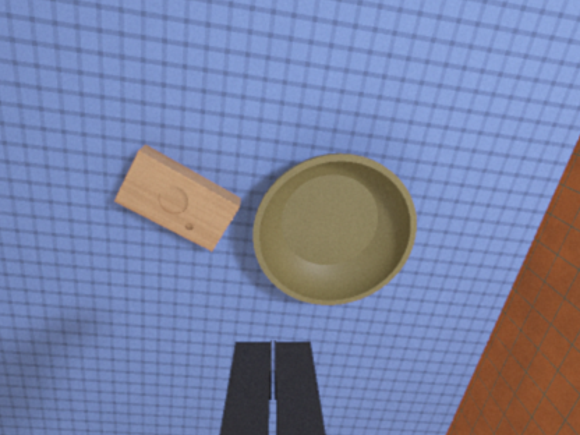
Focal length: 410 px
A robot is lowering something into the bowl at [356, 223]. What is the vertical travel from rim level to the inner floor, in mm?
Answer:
29
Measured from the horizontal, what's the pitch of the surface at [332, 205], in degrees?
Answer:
0
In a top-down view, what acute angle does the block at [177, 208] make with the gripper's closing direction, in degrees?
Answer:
31
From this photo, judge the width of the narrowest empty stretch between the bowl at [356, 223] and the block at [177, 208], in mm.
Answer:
15
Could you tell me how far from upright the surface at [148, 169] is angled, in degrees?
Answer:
90
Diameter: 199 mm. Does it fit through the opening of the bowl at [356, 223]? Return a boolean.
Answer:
False
